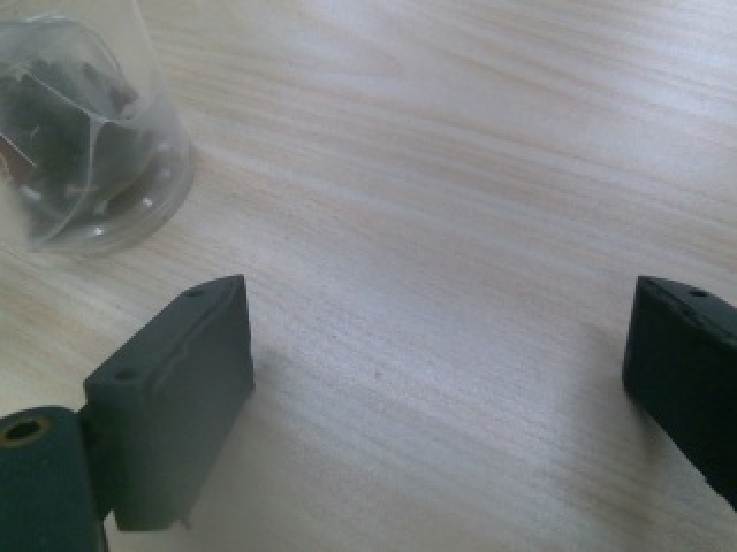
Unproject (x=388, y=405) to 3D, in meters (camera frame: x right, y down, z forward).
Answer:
(0.004, 0.026, 0.102)

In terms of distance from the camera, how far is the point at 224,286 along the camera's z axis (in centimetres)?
8.5

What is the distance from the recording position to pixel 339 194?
0.420 ft

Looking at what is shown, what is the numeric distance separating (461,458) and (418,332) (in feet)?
0.09

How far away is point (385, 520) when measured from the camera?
0.300 feet

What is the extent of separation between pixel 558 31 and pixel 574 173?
2.29 inches

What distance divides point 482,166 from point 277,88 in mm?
64

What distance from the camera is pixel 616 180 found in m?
0.13

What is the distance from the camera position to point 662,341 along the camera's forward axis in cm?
7.7

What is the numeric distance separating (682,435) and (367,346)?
0.197 feet

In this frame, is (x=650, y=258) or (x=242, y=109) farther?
(x=242, y=109)

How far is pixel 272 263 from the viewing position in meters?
0.12

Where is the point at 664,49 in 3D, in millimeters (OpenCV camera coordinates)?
(92, -70, 149)

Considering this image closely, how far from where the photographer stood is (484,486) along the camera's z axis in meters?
0.09

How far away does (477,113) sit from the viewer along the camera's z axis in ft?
0.46

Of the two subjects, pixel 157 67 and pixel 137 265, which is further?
pixel 157 67

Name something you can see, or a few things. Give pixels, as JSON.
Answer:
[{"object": "dark tea bag", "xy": [35, 127]}]

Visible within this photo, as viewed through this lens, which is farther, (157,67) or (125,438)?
(157,67)
